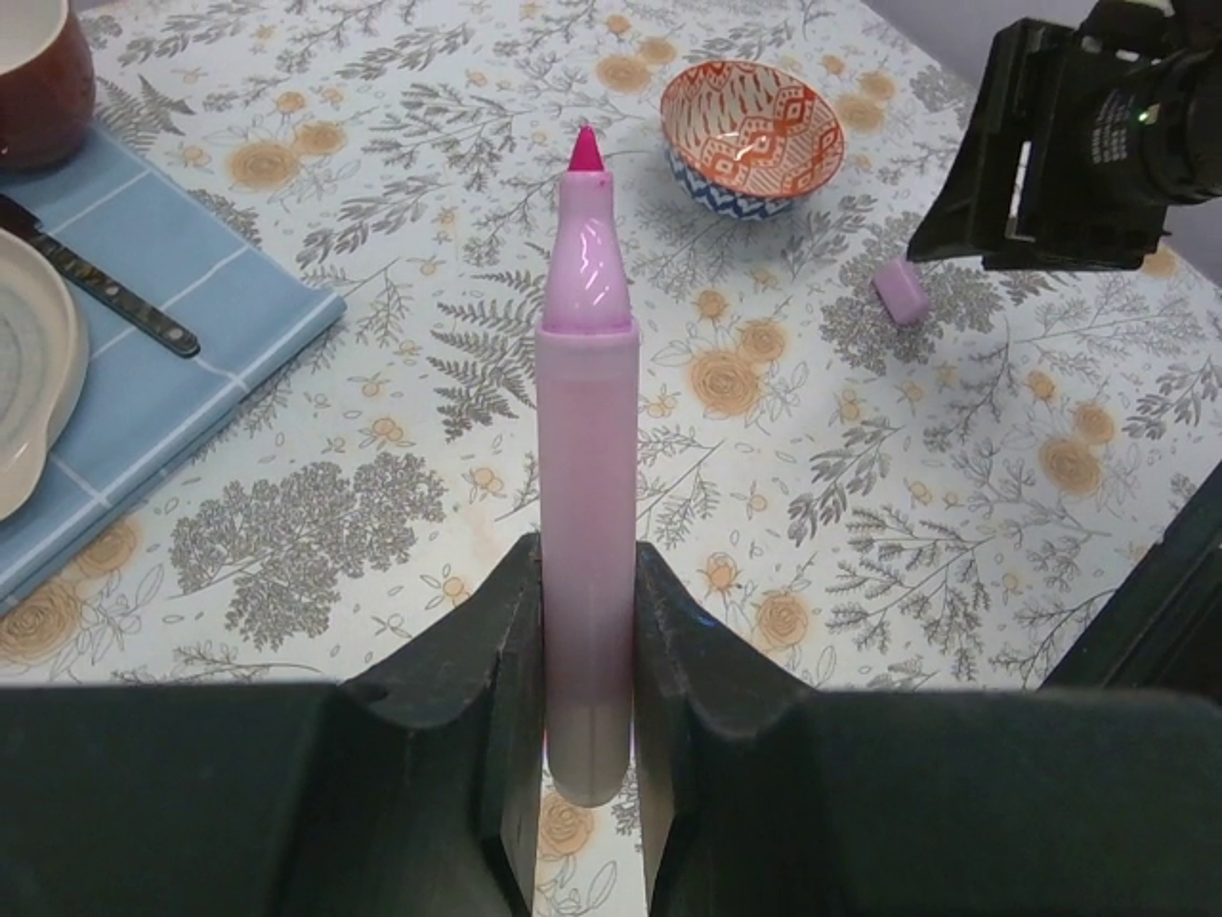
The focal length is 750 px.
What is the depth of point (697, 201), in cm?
46.2
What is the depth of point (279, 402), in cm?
39.4
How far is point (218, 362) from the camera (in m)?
0.39
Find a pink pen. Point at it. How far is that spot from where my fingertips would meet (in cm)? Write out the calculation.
Where the fingertips would meet: pixel (589, 556), depth ~ 14.9 cm
Pink pen: pixel (587, 381), depth ~ 10.1 cm
Ahead = object depth - fingertip depth = 10.1 - 14.9 = -4.8 cm
Right of the fingertips ~ 0.0 cm
Down from the fingertips ~ -2.9 cm
Total distance = sqrt(ahead**2 + right**2 + down**2) = sqrt((-4.8)**2 + 0.0**2 + (-2.9)**2) = 5.6 cm
